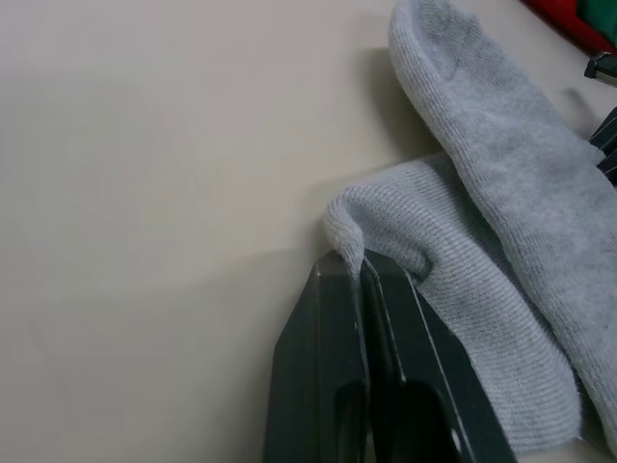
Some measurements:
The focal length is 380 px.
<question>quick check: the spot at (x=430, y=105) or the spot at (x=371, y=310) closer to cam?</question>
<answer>It's the spot at (x=371, y=310).</answer>
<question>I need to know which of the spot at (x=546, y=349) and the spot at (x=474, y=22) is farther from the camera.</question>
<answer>Looks like the spot at (x=474, y=22).</answer>
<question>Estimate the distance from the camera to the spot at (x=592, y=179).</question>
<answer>The spot at (x=592, y=179) sits about 5.9 inches away.</answer>
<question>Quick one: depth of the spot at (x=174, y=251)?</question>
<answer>Depth: 3.4 inches.</answer>
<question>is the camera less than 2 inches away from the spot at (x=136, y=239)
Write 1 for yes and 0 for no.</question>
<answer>0</answer>
